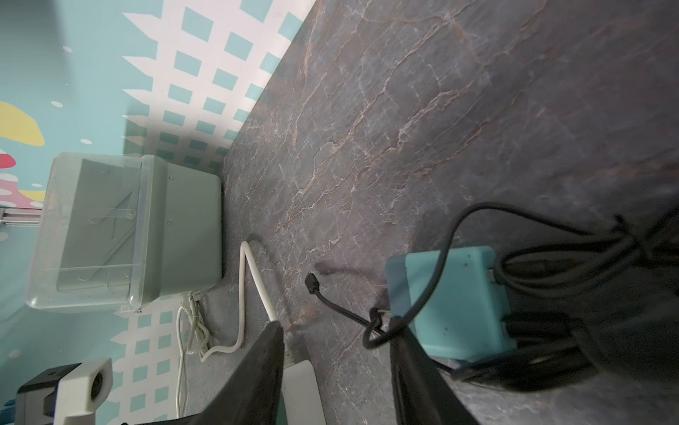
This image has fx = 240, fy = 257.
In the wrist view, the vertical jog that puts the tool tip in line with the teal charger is 0.3 cm up.
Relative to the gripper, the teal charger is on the right.
